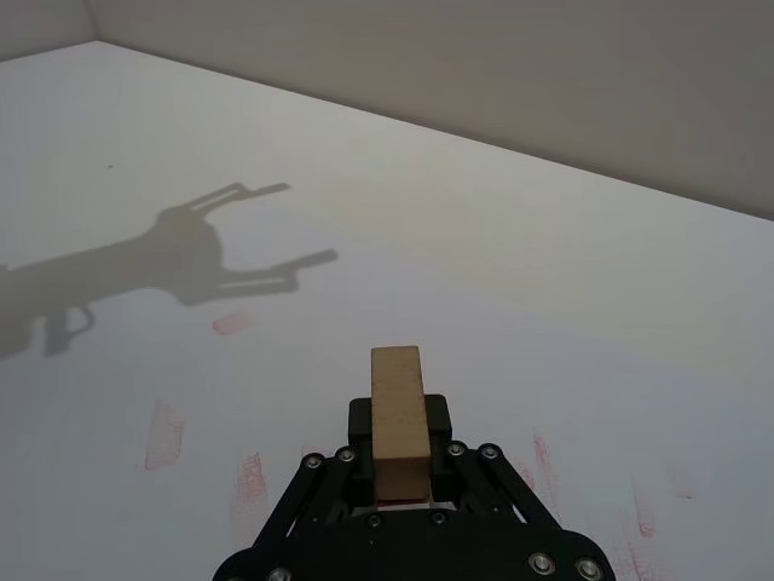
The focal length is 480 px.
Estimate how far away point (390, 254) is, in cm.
27.4
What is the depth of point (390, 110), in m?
0.418
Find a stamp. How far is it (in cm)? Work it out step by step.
Location: (398, 418)
Edges: (372, 427), (429, 424)
Size in pixels = √((429 - 372)² + (427 - 424)²) = 57 px
Real size ≈ 1.8 cm
Distance from the camera = focal length · real size / size in pixels = 480 · 1.8 / 57 = 15.2 cm
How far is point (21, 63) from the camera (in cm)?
53.1
